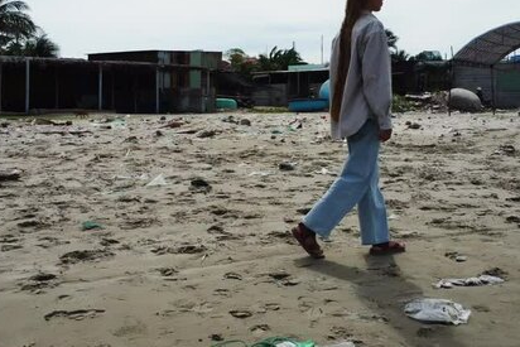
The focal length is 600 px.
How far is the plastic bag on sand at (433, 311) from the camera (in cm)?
240.6
